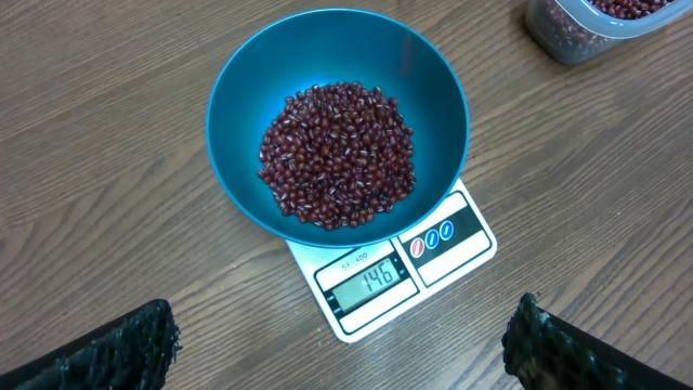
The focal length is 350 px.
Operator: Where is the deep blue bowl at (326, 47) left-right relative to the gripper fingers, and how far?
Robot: 1.6 cm to the left
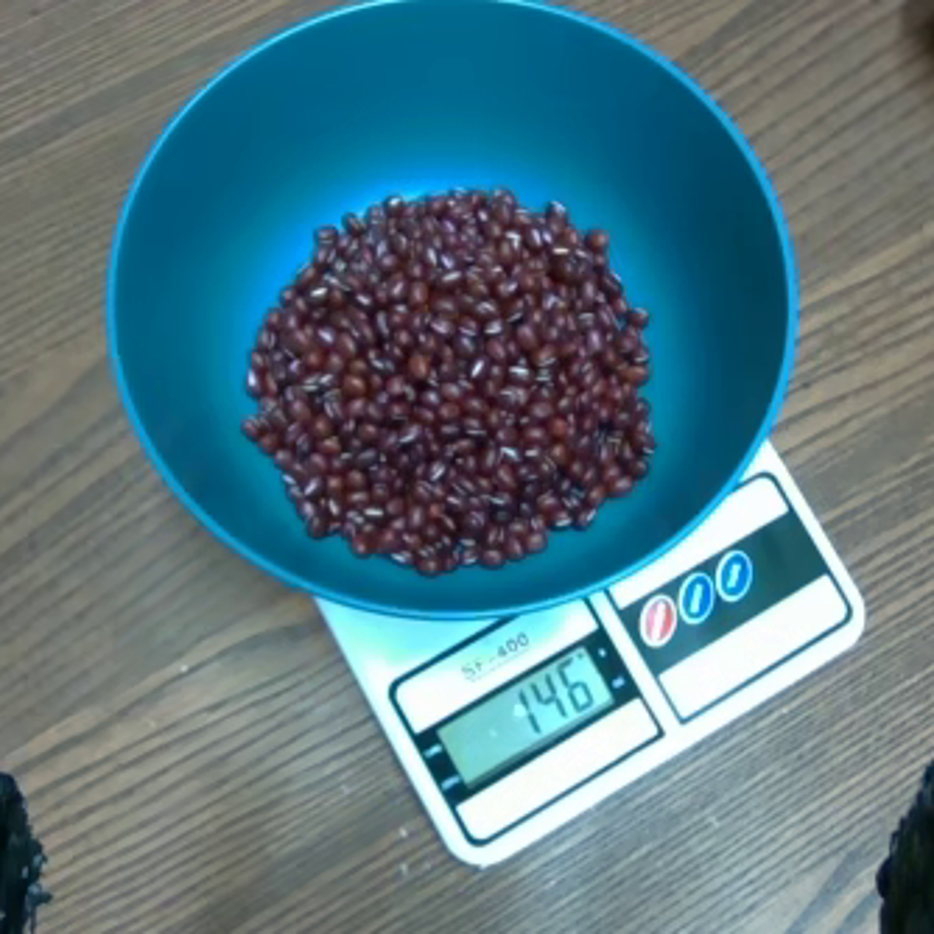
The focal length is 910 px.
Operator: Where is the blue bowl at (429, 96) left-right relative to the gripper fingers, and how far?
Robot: 1.4 cm to the left
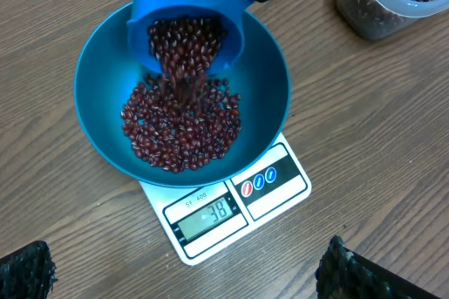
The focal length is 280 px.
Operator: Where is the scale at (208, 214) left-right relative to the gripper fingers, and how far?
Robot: 1.8 cm to the right
